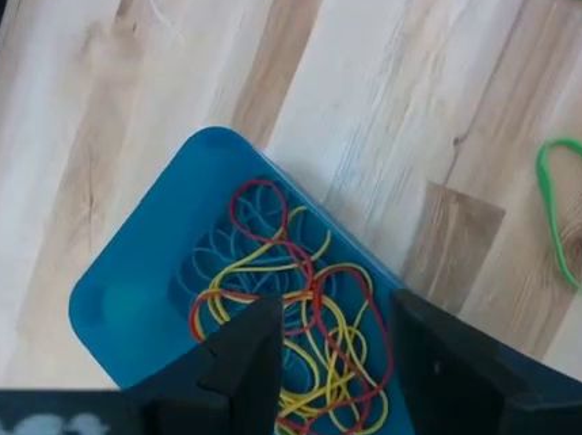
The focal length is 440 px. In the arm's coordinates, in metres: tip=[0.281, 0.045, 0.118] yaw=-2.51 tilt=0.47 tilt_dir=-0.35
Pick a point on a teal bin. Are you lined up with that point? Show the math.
Teal bin: pixel (130, 297)
Going straight down, the gripper lands at: (385, 278)
Offset right in the picture ≈ -0.136 m
Offset up in the picture ≈ -0.011 m
Picture right, in the arm's axes = (cos(yaw), sin(yaw)) = (cos(-2.51), sin(-2.51)) = (-0.807, -0.590)
Picture up, in the arm's axes = (-sin(yaw), cos(yaw)) = (0.590, -0.807)
Move = offset right × picture right + offset up × picture up = -0.136 × (-0.807, -0.590) + (-0.011) × (0.590, -0.807) = (0.103, 0.089) m
New position = tip + move = (0.281, 0.045) + (0.103, 0.089) = (0.384, 0.134) m
Distance to move = √(0.103² + 0.089²) = 0.136 m
Lined up (within 0.02 m)? 0.136 ≥ 0.02, so no
